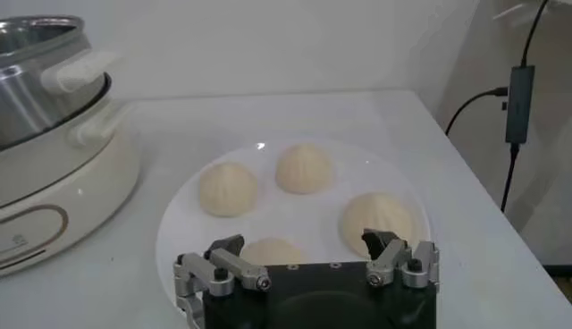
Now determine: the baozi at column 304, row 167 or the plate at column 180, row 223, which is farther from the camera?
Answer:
baozi
